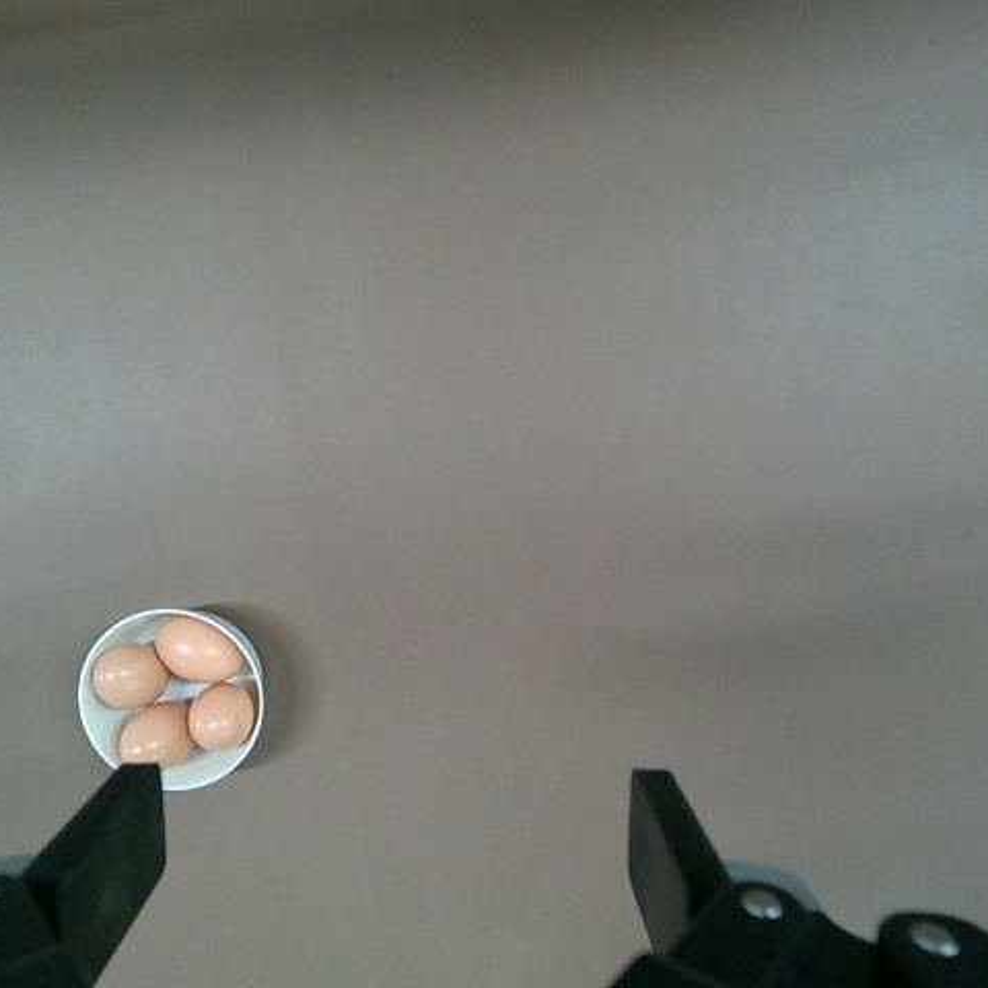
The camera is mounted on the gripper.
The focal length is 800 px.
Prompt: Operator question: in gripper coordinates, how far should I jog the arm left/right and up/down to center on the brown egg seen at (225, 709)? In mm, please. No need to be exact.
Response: left: 133 mm and down: 114 mm

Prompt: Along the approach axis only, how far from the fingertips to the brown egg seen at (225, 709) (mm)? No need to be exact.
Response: 331 mm

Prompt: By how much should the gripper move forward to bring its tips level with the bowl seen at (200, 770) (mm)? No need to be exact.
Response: 341 mm

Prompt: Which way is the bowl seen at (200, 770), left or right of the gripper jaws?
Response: left

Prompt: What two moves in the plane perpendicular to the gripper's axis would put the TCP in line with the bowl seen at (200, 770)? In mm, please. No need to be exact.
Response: left: 153 mm and down: 160 mm

